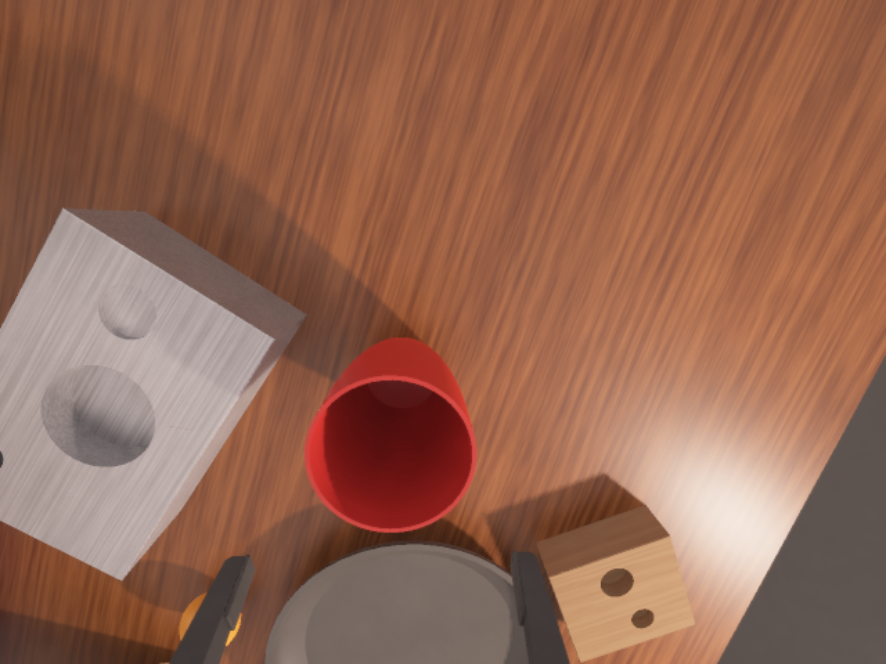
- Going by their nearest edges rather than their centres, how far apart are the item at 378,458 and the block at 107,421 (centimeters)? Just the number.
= 2.7
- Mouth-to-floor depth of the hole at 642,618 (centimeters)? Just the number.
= 0.7
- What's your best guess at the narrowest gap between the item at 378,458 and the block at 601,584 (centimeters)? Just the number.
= 9.7
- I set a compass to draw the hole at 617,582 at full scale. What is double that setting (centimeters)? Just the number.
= 1.7
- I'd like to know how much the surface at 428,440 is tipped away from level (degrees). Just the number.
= 83
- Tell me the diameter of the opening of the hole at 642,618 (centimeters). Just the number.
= 1.2
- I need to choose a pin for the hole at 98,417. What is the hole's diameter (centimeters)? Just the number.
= 4.2
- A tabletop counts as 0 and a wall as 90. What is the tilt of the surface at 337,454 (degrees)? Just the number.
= 88
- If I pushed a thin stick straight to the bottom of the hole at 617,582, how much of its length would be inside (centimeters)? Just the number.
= 0.9
